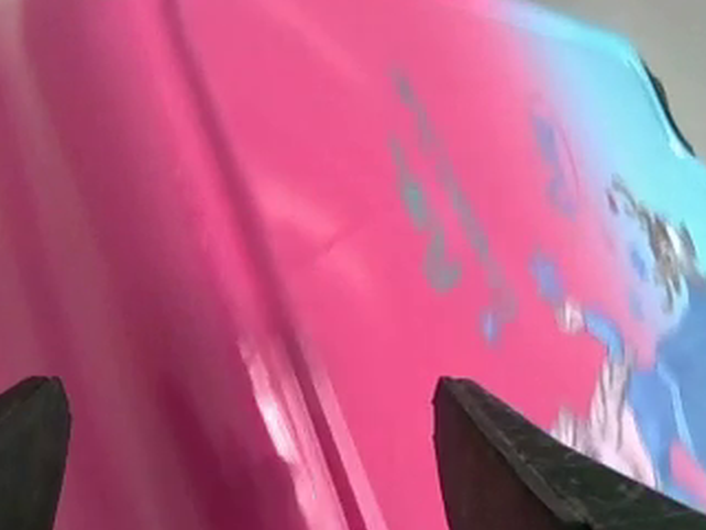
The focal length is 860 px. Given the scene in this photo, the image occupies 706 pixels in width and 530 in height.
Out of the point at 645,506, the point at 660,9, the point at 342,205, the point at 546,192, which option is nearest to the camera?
the point at 645,506

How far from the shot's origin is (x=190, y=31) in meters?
0.194

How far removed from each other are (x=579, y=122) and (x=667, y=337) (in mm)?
89

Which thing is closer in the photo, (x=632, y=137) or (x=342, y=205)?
(x=342, y=205)

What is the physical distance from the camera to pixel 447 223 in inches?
9.46

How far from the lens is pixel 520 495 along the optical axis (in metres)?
0.096

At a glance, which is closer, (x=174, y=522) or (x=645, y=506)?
(x=645, y=506)

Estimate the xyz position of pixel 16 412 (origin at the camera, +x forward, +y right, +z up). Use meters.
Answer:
(0.119, -0.048, -0.021)

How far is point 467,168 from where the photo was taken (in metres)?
0.261

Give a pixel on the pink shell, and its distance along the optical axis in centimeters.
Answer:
[234, 418], 16.4 centimeters

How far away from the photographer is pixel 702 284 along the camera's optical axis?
1.223ft

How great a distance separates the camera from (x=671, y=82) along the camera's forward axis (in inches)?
24.90

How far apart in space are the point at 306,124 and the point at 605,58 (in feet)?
0.773

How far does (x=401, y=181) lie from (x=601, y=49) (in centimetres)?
21.0

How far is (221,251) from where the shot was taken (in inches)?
6.81

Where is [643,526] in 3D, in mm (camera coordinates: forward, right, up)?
(83, 28, -25)

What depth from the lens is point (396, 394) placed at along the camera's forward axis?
19.5 cm

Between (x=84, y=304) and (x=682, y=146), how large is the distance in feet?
1.137
